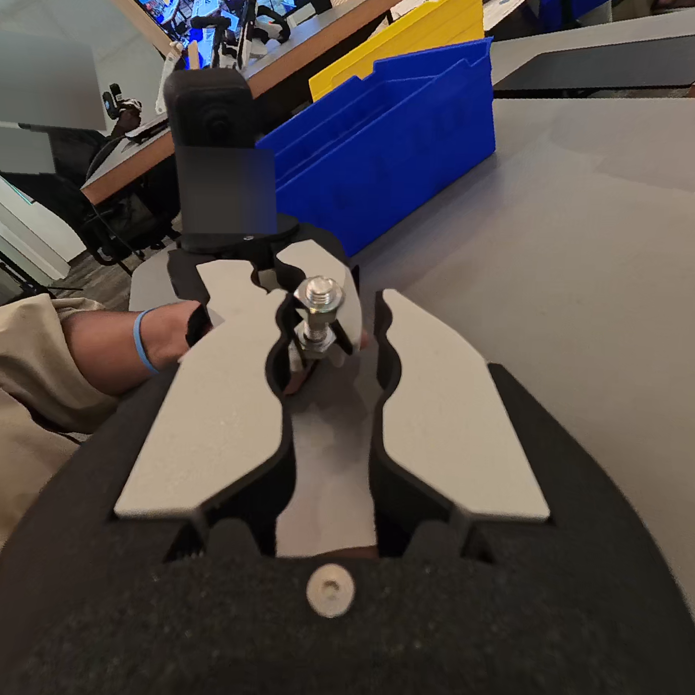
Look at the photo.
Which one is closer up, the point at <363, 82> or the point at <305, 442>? The point at <305, 442>
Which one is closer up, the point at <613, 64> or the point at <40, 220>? The point at <613, 64>
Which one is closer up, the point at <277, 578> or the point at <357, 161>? The point at <277, 578>
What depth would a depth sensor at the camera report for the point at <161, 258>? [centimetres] 67.3 cm
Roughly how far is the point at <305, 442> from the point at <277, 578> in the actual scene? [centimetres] 21.3 cm
